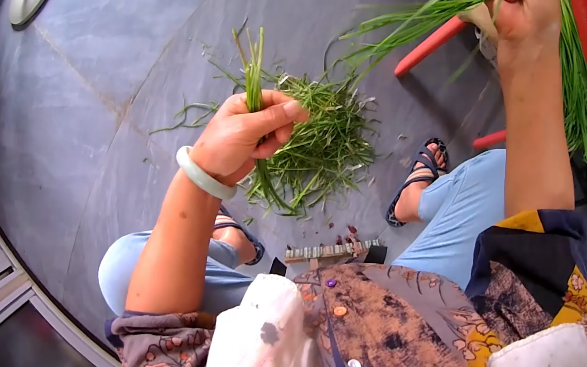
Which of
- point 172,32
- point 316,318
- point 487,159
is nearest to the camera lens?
point 316,318

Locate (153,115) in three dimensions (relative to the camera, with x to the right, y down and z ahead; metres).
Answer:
(-0.389, -0.185, 0.684)

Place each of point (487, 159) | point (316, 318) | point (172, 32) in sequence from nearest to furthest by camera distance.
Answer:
point (316, 318)
point (487, 159)
point (172, 32)

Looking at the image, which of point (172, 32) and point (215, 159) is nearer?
point (215, 159)

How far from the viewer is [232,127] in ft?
0.834

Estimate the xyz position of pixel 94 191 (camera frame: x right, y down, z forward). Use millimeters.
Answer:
(-635, 29, 721)

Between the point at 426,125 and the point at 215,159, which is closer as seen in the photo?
the point at 215,159

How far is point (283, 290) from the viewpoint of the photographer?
0.213 m

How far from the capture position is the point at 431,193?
47.9 centimetres

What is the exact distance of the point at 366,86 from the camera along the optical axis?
2.245ft

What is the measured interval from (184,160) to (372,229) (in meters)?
0.609

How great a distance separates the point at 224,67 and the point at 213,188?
1.659ft

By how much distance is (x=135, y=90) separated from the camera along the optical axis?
0.671 metres

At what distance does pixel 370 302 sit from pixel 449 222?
0.625 feet

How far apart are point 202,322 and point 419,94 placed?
28.20 inches

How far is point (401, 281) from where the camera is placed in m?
0.272

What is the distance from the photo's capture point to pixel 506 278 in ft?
0.686

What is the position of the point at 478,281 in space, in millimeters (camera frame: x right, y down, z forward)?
(208, 113, 250)

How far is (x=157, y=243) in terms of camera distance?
0.261m

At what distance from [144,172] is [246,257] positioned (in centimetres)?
37.4

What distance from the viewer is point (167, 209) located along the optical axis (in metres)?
0.265

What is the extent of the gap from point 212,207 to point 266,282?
107 mm
